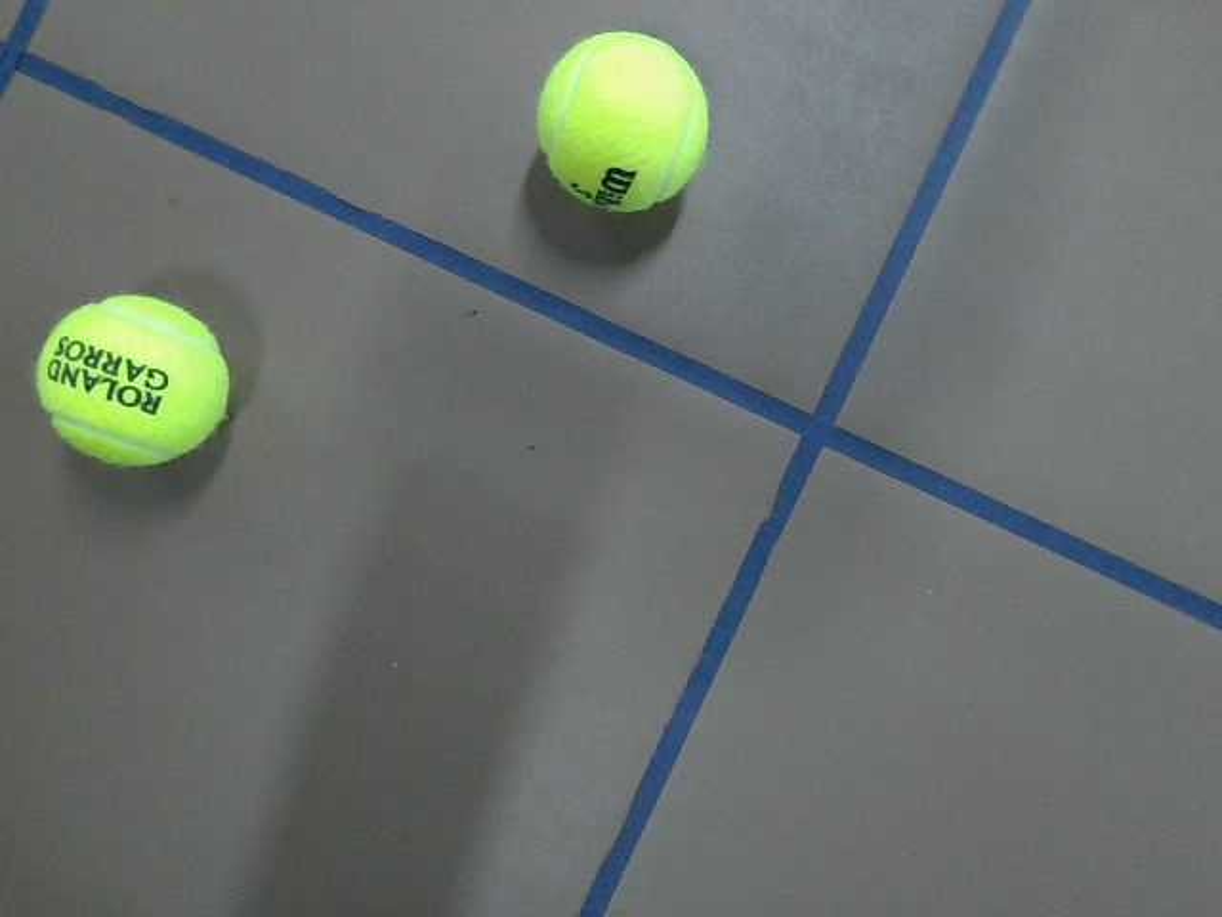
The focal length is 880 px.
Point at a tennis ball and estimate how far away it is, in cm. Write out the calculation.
Position in the image: (621, 104)
Edges: (537, 122), (707, 122)
Size in the image = 707 - 537 = 170 px
Real size ~ 6.6 cm
Distance from the camera = focal length * real size / size in the image = 880 * 6.6 / 170 = 34.2 cm
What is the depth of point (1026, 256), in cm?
38.4
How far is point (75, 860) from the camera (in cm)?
38.8
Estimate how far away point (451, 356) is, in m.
0.39
